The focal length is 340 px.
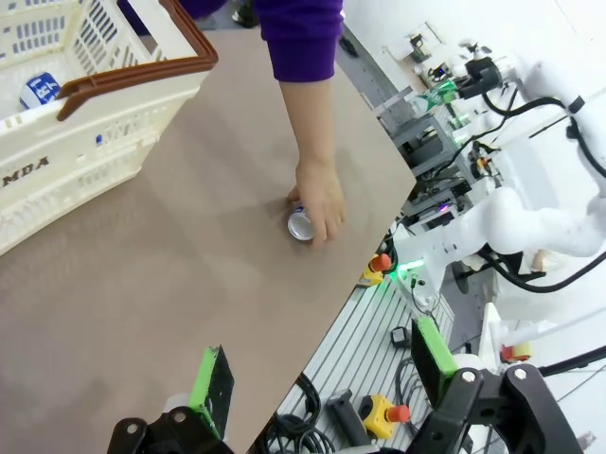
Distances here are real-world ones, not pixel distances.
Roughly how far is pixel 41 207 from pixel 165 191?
17.5 centimetres

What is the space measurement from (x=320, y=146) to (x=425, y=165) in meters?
1.940

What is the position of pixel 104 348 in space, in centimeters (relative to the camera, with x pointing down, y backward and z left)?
(10.6, -29.6, 20.9)

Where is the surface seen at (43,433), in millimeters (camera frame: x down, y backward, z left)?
(178, -215, 252)

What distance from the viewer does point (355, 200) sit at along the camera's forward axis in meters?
0.717

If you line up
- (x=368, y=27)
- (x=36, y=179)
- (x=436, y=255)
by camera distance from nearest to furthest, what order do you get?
(x=36, y=179) < (x=436, y=255) < (x=368, y=27)

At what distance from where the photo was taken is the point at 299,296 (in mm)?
514

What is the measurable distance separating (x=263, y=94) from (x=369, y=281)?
491 millimetres

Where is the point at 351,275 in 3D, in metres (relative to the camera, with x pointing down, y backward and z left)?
(0.056, -0.620, -0.077)

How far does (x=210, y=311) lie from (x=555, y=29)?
3543mm

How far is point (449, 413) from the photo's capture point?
77 mm

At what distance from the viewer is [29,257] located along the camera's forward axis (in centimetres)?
26.5

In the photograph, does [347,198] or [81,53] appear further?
[347,198]

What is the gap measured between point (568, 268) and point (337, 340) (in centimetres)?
264.4

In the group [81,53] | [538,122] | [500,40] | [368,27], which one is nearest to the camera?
[81,53]

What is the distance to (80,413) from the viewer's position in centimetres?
25.2

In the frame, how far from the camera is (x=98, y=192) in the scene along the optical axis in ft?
1.094

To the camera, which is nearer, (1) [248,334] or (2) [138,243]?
(2) [138,243]

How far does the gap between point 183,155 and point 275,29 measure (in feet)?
0.699

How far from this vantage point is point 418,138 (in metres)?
2.344

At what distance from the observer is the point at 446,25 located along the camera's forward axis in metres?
2.643

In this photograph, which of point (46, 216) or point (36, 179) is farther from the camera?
point (46, 216)

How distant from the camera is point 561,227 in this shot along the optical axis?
63.8cm
